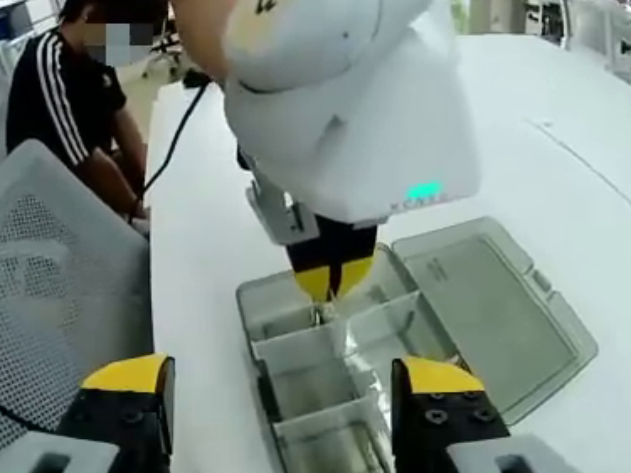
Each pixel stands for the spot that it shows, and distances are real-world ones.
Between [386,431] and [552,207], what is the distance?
1.000 feet

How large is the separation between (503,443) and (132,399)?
0.299 feet

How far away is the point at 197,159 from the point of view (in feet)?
1.495

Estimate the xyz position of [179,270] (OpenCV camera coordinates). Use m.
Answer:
(-0.127, 0.034, 0.319)

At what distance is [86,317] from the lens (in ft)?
0.793

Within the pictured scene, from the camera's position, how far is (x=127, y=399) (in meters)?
0.077

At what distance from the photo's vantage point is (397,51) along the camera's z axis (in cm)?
7.1

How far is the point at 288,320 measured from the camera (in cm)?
27.5

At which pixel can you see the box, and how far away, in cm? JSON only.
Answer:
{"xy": [352, 382], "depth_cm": 23.7}

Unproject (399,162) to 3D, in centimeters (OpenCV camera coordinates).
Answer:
(2.1, -1.8, 8.7)

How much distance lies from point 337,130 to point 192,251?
287 millimetres

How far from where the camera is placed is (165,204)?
392 millimetres

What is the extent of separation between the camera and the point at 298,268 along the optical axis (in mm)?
199

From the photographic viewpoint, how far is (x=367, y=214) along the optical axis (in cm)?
9.3

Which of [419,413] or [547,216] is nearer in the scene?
[419,413]

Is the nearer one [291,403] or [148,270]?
[291,403]

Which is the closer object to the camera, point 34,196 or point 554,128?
point 34,196

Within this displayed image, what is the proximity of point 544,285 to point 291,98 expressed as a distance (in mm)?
280
